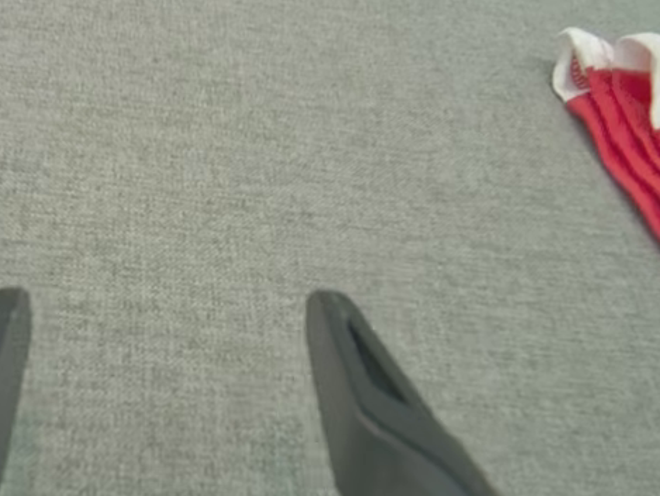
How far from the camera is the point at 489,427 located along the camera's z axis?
0.150m

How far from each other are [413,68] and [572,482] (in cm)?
12.7

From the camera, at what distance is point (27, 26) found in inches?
7.01

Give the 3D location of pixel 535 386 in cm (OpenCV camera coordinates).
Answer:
(4.2, 3.0, 16.1)

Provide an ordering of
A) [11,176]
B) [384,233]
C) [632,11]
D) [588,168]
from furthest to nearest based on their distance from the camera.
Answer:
[632,11] → [588,168] → [384,233] → [11,176]

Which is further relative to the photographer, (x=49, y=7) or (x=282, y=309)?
(x=49, y=7)

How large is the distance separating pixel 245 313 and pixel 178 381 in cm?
2.2

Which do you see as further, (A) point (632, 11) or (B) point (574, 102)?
(A) point (632, 11)

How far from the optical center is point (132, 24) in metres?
0.194

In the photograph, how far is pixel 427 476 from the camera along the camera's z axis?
0.256 feet

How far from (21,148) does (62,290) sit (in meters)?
0.041

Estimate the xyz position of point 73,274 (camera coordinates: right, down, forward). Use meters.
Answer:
(-0.052, 0.005, 0.135)

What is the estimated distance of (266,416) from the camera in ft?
0.436

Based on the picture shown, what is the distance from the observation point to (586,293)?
18.4 centimetres

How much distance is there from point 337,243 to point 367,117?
0.049m

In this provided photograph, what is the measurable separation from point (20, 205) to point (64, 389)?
0.045 metres

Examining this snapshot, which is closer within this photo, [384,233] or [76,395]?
[76,395]

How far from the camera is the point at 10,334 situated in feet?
0.287

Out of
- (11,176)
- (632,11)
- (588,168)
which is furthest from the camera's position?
(632,11)

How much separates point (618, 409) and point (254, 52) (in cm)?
12.8

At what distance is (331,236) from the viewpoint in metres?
0.167

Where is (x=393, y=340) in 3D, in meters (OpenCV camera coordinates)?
(0.013, 0.020, 0.155)

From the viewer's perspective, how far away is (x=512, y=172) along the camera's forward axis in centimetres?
20.4
